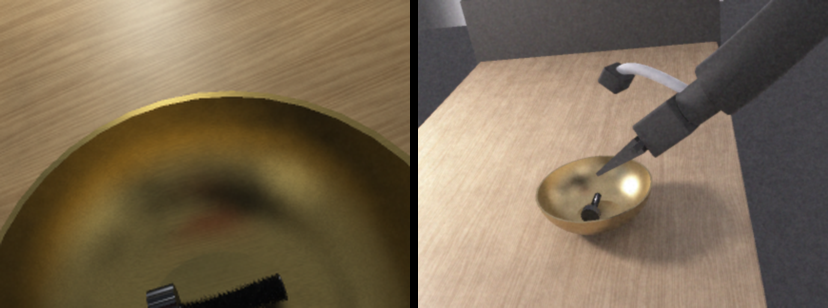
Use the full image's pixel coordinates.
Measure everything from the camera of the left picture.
| point (383, 221)-point (142, 215) closer to camera | point (383, 221) |
| nearest to cam (point (264, 143)|point (31, 143)) | point (264, 143) |
| point (256, 274) observed depth | 0.21 m |
| point (56, 281) range from camera | 0.20 m |
| 3D distance between point (31, 143) and point (256, 274) | 0.15 m |
